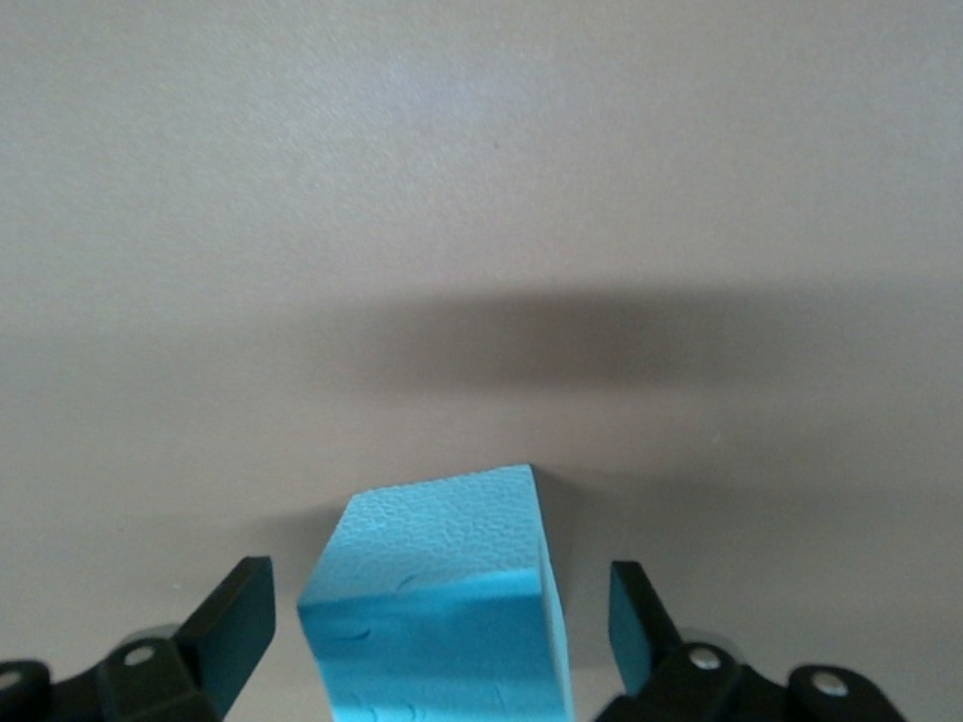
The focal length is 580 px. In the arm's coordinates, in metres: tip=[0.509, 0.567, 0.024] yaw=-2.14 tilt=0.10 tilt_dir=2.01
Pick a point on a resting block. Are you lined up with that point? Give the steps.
Resting block: at (429, 608)
Going straight down, the gripper lands at: (446, 575)
Error right in the image: about -0.002 m
Error up in the image: about 0.006 m (as if seen from straight overhead; perspective puts the point's pixel below the landing spot)
Image right, in the arm's axes = (cos(yaw), sin(yaw)) = (cos(-2.14), sin(-2.14)) = (-0.539, -0.842)
Image up, in the arm's axes = (-sin(yaw), cos(yaw)) = (0.842, -0.539)
Move = error right * image right + error up * image up = -0.002 * (-0.539, -0.842) + 0.006 * (0.842, -0.539) = (0.006, -0.002) m
New position = tip + move = (0.509, 0.567) + (0.006, -0.002) = (0.515, 0.565) m
Distance to move = sqrt(0.006^2 + (-0.002)^2) = 0.006 m
Lined up (within 0.02 m)? 0.006 < 0.02, so yes
